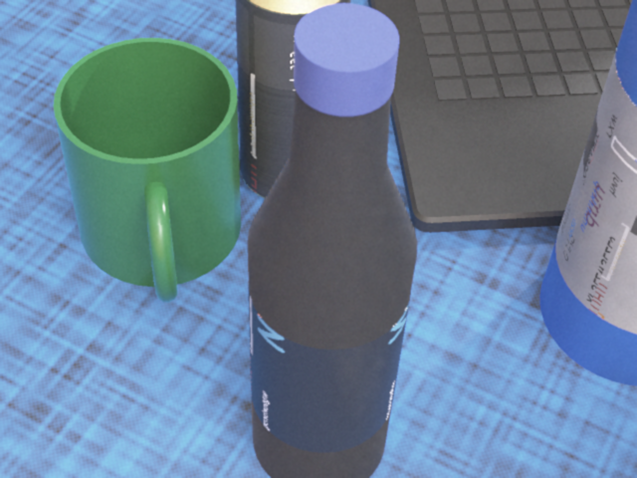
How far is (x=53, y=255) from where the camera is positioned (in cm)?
55.2

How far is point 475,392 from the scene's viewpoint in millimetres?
509

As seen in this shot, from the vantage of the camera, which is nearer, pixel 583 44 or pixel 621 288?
pixel 621 288

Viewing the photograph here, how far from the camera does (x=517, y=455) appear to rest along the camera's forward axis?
0.489 meters

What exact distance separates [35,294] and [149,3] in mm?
227

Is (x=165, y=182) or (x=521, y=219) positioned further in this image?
(x=521, y=219)

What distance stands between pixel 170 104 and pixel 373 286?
22.7 centimetres

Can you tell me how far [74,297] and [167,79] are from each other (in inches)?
4.60

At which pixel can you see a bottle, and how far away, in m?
(330, 259), 0.356 m

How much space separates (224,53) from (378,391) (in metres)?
0.298

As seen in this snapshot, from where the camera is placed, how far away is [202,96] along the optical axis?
0.541 meters

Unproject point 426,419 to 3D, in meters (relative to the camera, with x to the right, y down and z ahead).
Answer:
(0.049, 0.082, 0.499)

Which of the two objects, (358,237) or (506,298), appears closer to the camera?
(358,237)

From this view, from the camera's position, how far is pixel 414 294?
54.4 centimetres

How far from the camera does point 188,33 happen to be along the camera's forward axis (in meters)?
0.663

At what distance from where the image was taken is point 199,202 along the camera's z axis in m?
0.505

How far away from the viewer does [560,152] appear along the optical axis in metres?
0.593

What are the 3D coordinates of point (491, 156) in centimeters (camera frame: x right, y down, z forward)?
(9.3, -4.4, 58.9)
